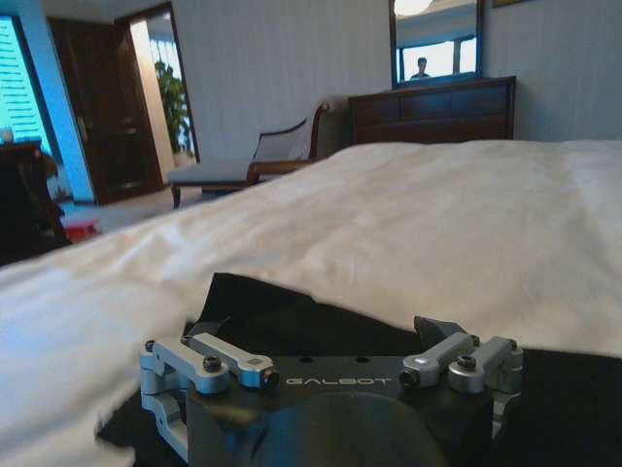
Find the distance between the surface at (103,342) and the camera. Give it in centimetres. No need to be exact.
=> 29 cm
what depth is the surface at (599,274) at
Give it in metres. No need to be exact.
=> 0.32 m
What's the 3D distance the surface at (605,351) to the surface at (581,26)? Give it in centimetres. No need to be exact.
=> 319 cm
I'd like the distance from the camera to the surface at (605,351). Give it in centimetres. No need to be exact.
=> 25 cm
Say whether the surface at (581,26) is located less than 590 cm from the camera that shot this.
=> yes
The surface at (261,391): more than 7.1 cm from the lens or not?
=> yes
